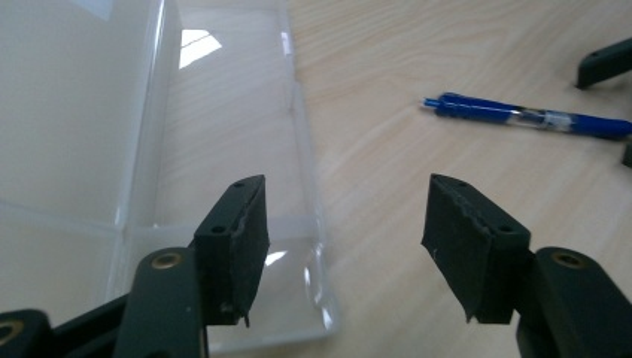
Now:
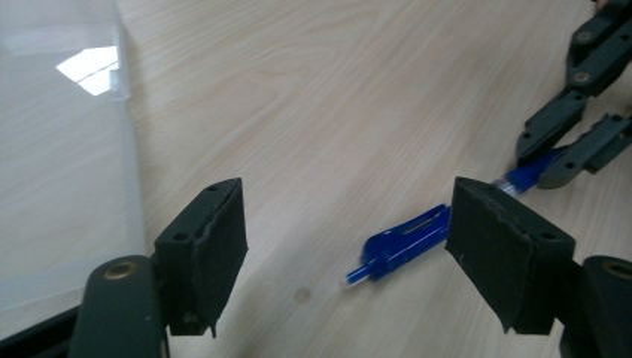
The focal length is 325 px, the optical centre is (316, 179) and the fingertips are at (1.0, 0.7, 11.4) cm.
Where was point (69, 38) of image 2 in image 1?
[239, 19]
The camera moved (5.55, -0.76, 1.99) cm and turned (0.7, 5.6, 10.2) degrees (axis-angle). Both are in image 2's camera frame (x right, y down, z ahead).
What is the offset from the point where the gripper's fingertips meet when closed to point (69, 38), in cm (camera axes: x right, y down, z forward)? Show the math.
Same point in image 1: (239, 19)
Lens distortion: small
Corrected for the turn = (239, 19) rotated by (-0.7, -5.6, -10.2) degrees = (177, 38)
Parallax in x = 177 − 69 = 108 px
Pixels from centre = 177 − 316 = -139 px
Depth = (focal length × move right − pixels from centre × move ahead) / parallax = (325 × 5.55 − (-139) × 1.99) / 108 = (1803.75 − (-276.61)) / 108 = 2080.36 / 108 = 19.3 cm
Right of the camera ≈ -14.9 cm
Down from the camera ≈ -8.5 cm
Offset = (right, down, depth) − fingertips = (-14.9, -8.5, 19.3) − (1.0, 0.7, 11.4) = (-15.9, -9.2, 7.9) cm
Between the fingers? no
